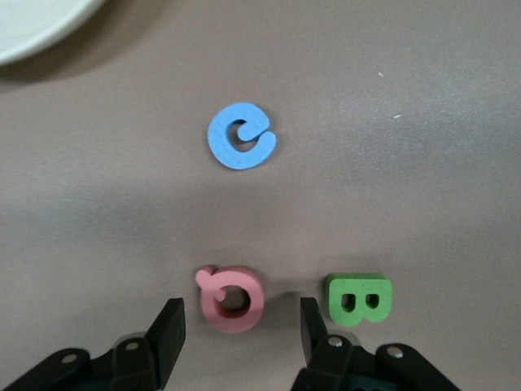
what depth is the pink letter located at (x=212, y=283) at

6.3 inches.

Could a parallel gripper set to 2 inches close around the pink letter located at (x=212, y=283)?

Yep.

